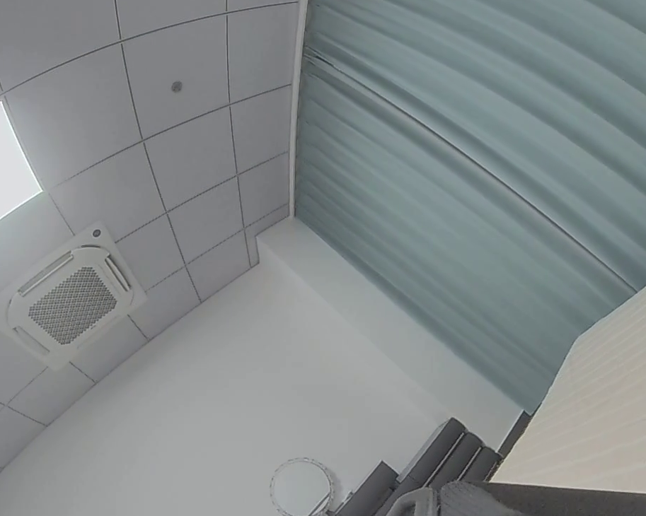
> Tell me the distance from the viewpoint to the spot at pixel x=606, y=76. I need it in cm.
It's 112.0 cm away.
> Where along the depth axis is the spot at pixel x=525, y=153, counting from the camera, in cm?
159.0 cm from the camera.
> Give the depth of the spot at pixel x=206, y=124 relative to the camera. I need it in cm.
The spot at pixel x=206, y=124 sits about 239.3 cm away.
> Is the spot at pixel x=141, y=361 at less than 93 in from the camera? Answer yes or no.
No.
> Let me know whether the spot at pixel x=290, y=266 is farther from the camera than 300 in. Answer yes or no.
No.
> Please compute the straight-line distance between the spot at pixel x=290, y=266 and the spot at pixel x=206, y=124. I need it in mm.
Best guess: 1446 mm.
